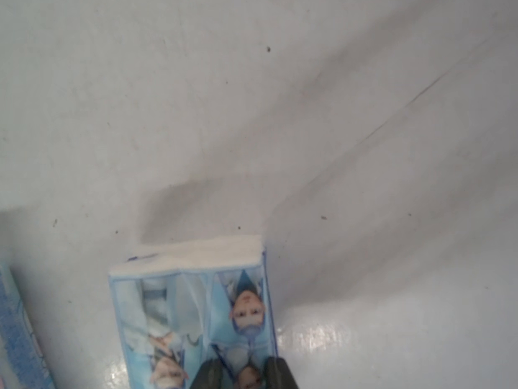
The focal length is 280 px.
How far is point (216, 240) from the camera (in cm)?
10.9
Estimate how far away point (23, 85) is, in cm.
10.4
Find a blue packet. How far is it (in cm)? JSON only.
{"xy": [191, 300], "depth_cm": 8.7}
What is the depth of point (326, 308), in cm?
11.3
